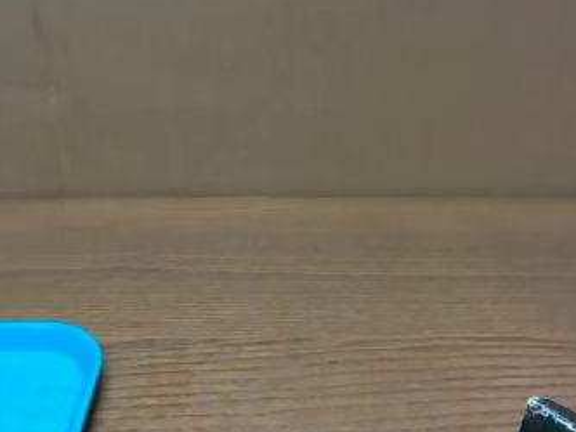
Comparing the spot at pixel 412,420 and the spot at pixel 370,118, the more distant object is the spot at pixel 370,118.
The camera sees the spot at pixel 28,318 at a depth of 41 cm.
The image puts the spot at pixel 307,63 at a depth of 56 cm.
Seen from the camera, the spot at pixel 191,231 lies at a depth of 55 cm.
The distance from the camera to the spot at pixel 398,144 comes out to 60 cm.
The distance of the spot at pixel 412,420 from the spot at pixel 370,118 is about 34 cm.
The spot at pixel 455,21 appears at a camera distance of 55 cm.
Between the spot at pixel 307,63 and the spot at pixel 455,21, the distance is 14 cm.
